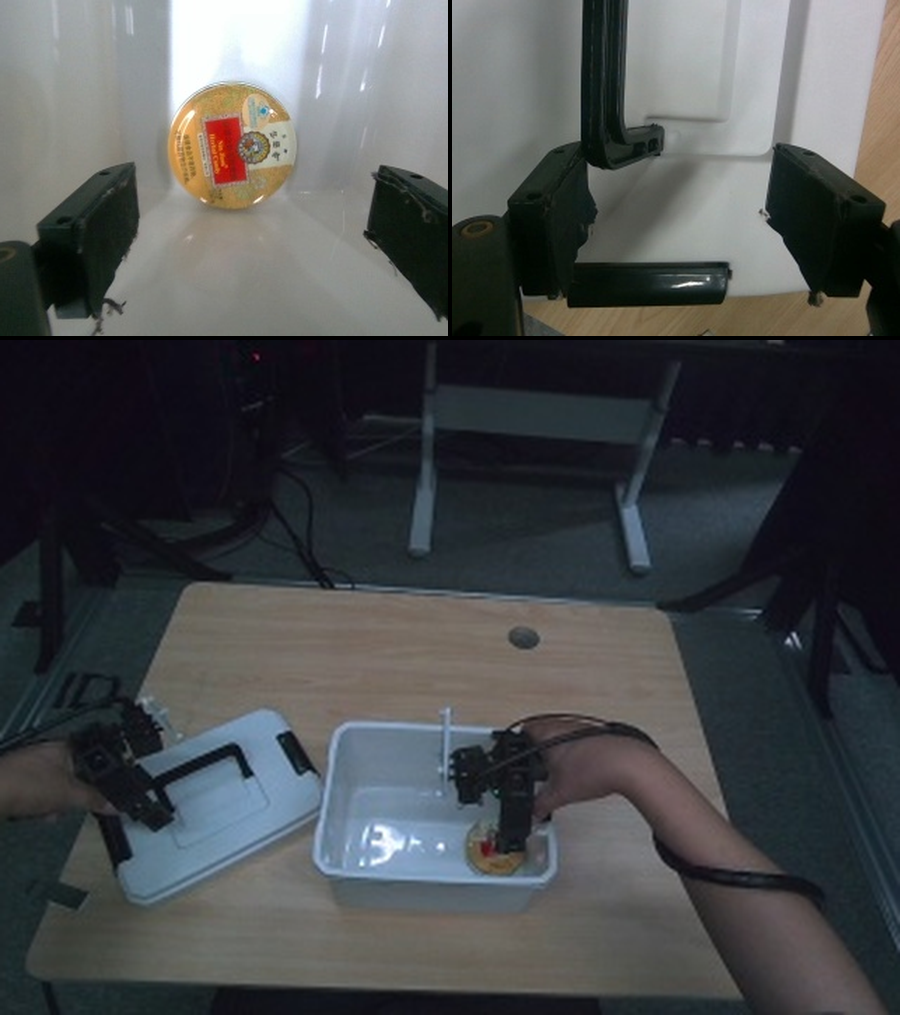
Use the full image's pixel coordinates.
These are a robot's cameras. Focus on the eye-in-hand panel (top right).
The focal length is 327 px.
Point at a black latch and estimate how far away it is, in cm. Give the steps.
Position in the image: (647, 284)
Edges: (649, 264), (649, 305)
Apparent span = 305 − 264 = 41 px
Real span ≈ 1.8 cm
Distance from the camera = focal length × real span / apparent span = 327 × 1.8 / 41 = 14.4 cm
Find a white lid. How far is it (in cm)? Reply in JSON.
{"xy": [481, 89], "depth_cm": 12.4}
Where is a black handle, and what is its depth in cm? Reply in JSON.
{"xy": [604, 72], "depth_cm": 8.0}
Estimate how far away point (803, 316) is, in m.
0.177
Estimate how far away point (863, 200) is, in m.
0.072
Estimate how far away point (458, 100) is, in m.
0.124
